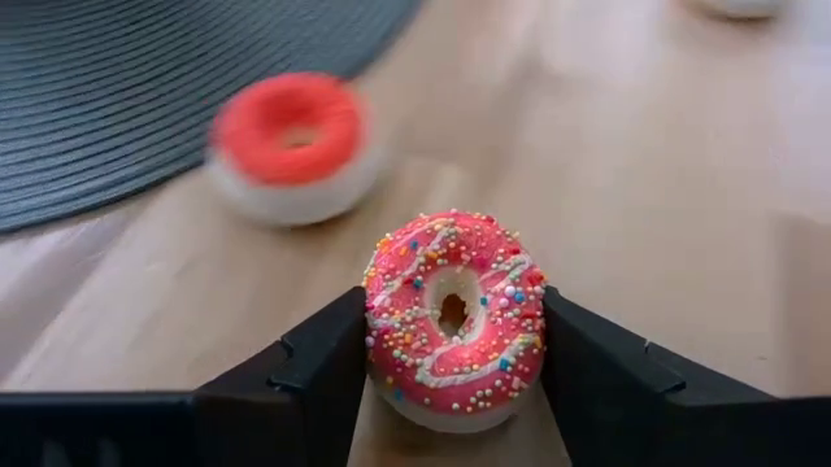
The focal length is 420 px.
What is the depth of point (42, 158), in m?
0.14
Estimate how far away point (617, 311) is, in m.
0.12
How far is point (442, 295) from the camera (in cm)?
10.3
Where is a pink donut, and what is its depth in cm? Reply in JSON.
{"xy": [455, 380], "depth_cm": 8.8}
